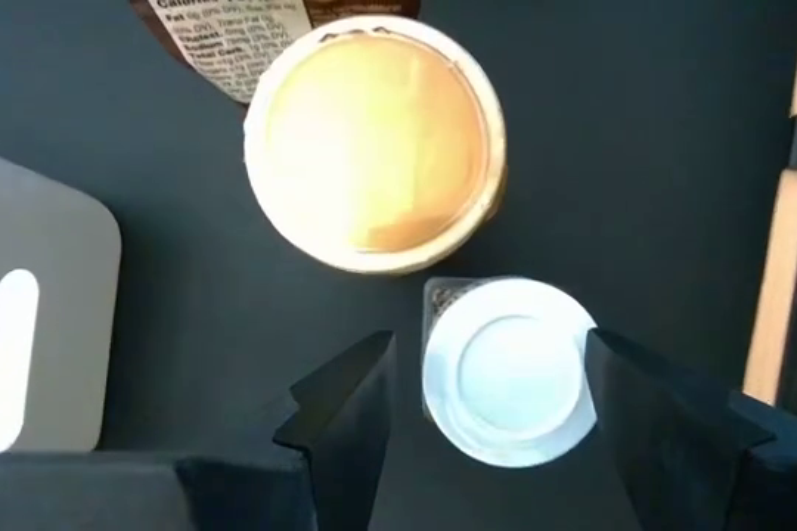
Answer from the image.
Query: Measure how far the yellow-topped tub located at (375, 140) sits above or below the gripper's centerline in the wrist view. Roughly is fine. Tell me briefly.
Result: Nudge it 5 cm up.
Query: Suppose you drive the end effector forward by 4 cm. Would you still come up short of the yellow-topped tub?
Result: No.
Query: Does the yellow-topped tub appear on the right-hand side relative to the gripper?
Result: No.
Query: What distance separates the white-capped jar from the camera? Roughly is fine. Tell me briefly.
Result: It's 11 cm away.
